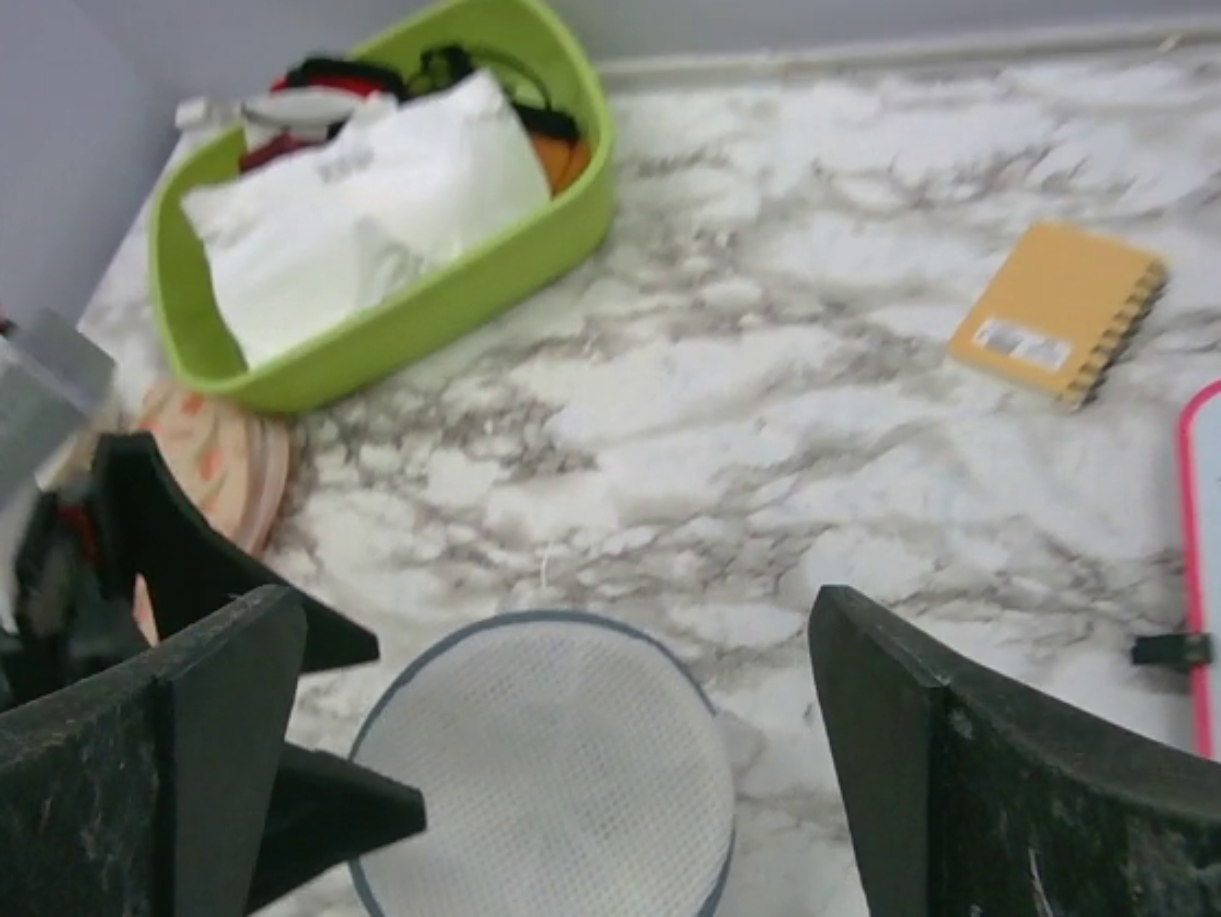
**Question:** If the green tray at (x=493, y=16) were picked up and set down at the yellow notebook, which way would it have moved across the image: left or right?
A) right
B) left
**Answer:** A)

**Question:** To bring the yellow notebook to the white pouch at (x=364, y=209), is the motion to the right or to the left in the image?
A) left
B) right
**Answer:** A)

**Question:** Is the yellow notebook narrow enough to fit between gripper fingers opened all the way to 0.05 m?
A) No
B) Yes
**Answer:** A)

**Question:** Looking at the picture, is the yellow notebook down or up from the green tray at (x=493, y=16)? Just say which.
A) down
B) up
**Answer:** A)

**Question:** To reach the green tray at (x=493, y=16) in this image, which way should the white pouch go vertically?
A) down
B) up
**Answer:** B)

